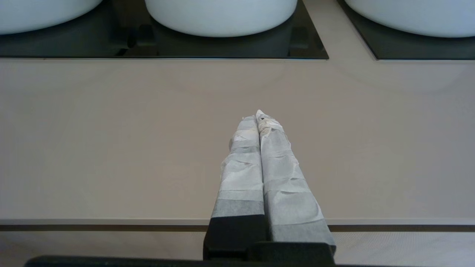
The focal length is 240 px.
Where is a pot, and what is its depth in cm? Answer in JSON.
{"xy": [203, 17], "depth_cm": 40.4}
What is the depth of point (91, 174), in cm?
26.3
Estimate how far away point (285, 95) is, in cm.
34.5
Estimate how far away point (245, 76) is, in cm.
37.1
